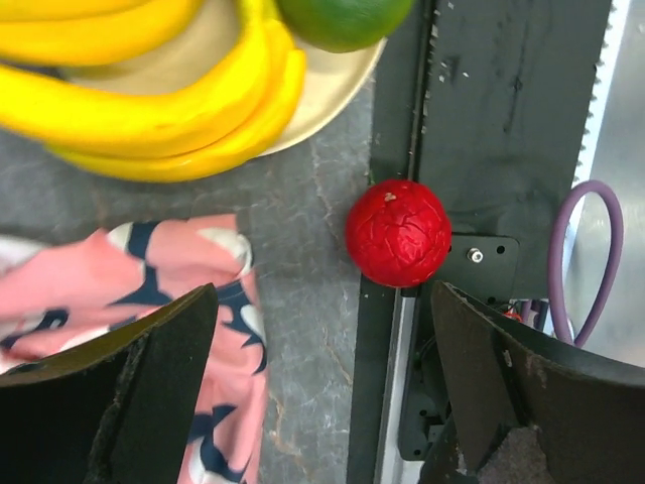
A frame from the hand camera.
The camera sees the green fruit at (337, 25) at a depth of 195 millimetres.
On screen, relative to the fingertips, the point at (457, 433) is lower.
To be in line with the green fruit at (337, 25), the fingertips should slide 6 millimetres right.
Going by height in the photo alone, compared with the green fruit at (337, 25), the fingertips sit lower.
